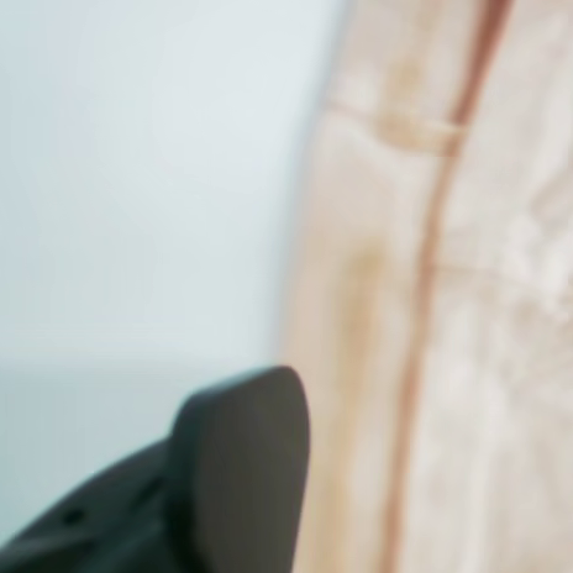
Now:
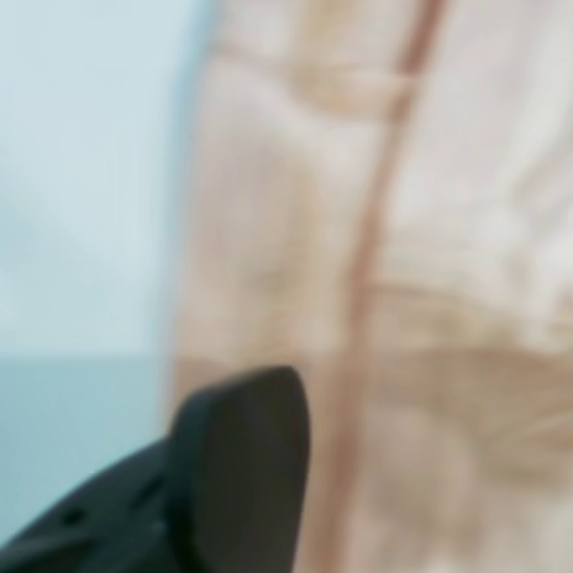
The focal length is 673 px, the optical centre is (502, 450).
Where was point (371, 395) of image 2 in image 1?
[431, 349]
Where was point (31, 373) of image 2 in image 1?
[182, 332]
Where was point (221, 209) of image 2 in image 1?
[325, 215]
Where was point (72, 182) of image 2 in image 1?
[219, 196]
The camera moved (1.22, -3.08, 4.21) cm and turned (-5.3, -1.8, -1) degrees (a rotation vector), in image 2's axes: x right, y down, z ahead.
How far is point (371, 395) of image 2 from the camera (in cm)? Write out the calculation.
In image 1: (431, 349)
Lens distortion: small
With the camera's turn undone = (431, 349) rotated by (5.3, 1.8, 1) degrees = (454, 284)
Parallax in y = 284 − 395 = -111 px
Pixels from centre = 284 − 450 = -166 px
Depth = (focal length × move down − pixels from centre × move ahead) / parallax = (673 × (-3.08) − (-166) × 4.21) / (-111) = (-2072.84 − (-698.86)) / (-111) = -1373.98 / (-111) = 12.4 cm
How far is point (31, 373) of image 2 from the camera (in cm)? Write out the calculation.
In image 1: (182, 332)
Lens distortion: small
With the camera's turn undone = (182, 332) rotated by (5.3, 1.8, 1) degrees = (204, 263)
Parallax in x = 204 − 31 = 173 px
Pixels from centre = 204 − 502 = -298 px
Depth = (focal length × move right − pixels from centre × move ahead) / parallax = (673 × 1.22 − (-298) × 4.21) / 173 = (821.06 − (-1254.58)) / 173 = 2075.64 / 173 = 12.0 cm
